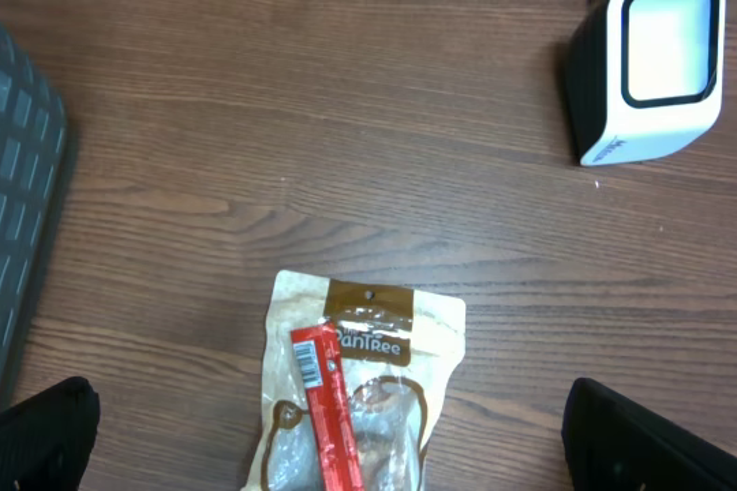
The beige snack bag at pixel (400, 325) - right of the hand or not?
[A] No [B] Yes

[B]

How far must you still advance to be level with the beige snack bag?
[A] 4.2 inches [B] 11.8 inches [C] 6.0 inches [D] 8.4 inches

[D]

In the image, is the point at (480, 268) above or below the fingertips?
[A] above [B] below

[A]

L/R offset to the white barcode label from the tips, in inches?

left: 0.6 inches

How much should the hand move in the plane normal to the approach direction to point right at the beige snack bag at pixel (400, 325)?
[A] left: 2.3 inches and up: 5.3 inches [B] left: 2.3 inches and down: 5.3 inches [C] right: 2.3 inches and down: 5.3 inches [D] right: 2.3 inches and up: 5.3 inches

[C]

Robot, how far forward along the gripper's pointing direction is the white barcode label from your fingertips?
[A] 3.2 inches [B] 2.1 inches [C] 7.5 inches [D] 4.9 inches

[C]

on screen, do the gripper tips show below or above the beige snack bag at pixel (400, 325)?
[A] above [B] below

[B]

